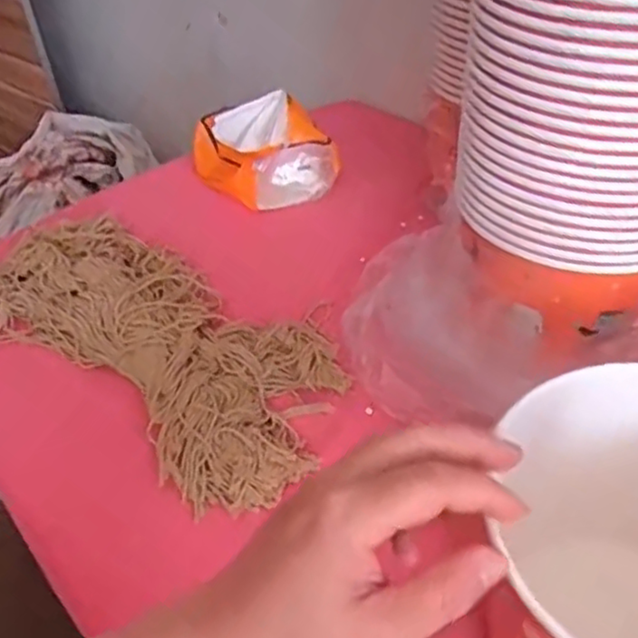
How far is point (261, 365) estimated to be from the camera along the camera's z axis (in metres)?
0.50

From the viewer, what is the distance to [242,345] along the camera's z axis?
50.7 cm

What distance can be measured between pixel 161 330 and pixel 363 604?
1.056ft

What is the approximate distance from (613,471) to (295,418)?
216mm

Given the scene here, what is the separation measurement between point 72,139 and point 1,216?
190 mm

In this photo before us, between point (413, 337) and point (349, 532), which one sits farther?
point (413, 337)

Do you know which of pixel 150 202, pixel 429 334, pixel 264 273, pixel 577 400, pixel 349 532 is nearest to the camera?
pixel 349 532

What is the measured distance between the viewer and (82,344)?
0.54 meters

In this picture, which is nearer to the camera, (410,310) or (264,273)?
(410,310)

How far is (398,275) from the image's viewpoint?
0.52m

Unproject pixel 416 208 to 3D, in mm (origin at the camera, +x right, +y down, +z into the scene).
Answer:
(99, -112, 678)

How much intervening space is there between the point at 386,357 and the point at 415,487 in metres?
0.26

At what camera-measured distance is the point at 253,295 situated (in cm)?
87.1

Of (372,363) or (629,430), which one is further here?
(372,363)

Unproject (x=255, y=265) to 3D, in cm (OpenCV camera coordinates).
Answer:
(-8.4, -7.1, 87.3)

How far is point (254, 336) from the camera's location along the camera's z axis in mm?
532

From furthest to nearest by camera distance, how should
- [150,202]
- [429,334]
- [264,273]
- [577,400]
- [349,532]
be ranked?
[264,273], [150,202], [429,334], [577,400], [349,532]

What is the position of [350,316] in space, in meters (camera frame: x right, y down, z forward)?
(0.024, -0.002, 0.519)

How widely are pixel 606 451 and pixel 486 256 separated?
144mm

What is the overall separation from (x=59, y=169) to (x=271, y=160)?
0.65 metres

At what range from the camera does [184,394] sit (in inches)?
18.20

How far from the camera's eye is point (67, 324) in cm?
55.0

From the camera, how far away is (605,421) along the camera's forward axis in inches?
13.55
